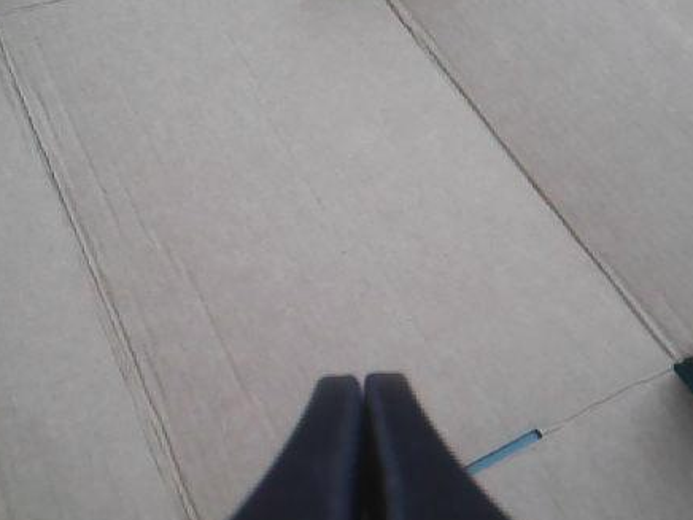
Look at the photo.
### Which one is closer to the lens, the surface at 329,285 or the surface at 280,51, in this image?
surface at 329,285

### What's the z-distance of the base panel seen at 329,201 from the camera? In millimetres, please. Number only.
315

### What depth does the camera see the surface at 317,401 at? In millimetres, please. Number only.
107

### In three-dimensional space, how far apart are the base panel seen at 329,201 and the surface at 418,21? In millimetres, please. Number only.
117

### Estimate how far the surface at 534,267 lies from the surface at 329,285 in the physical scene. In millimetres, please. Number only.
80

